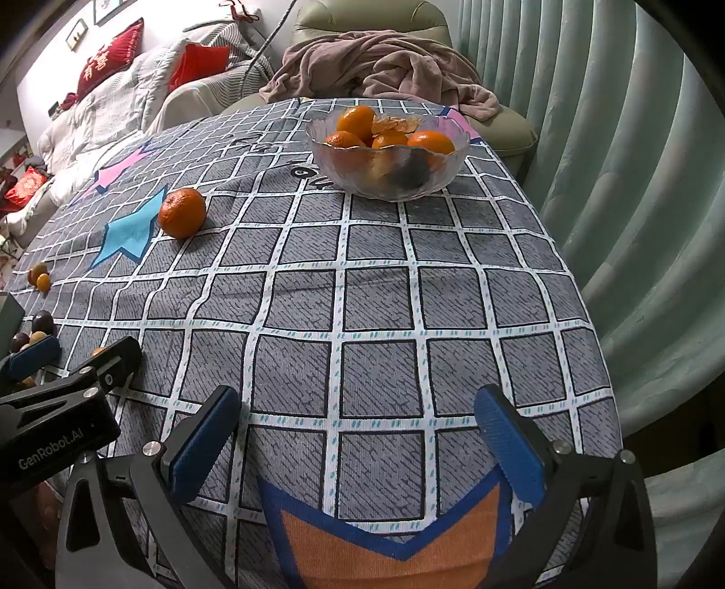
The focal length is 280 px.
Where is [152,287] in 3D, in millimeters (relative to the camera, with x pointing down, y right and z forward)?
(-15, -135, 149)

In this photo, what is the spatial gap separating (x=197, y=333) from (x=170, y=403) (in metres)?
0.040

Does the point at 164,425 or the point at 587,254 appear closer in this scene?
the point at 164,425

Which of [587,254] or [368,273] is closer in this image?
[368,273]

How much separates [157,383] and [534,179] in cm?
88.7

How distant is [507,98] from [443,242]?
0.992 m

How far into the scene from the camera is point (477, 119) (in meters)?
0.553

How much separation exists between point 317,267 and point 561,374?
0.467 feet

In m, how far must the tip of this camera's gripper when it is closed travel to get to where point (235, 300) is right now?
0.079

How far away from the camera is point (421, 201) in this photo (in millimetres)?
186

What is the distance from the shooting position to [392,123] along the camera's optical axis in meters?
0.178

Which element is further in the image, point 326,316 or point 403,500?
point 326,316

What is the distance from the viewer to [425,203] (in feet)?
0.606

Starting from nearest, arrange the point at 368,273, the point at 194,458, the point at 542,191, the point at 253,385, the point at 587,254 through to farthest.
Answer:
1. the point at 194,458
2. the point at 253,385
3. the point at 368,273
4. the point at 587,254
5. the point at 542,191

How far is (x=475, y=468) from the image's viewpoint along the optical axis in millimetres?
92

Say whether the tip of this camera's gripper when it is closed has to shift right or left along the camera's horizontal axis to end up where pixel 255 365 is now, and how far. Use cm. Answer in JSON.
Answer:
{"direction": "left", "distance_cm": 4.7}

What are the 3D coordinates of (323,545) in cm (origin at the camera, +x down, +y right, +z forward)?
(8.9, -1.2, 7.7)

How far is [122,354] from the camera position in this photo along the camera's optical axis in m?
0.105

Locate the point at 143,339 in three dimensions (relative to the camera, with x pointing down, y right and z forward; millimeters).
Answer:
(17, -123, 127)

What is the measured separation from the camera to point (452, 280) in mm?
145

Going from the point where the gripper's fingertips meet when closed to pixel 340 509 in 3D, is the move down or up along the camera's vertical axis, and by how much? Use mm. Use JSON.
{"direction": "down", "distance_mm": 39}

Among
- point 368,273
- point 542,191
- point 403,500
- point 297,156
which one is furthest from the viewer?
point 542,191

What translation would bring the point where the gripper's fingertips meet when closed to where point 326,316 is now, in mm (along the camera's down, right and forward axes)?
(-33, -15, 5)

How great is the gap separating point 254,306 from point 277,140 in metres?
0.230

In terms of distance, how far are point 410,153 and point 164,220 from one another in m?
0.173

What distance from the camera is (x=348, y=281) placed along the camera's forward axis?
0.478ft

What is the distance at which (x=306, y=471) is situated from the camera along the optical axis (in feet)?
0.310
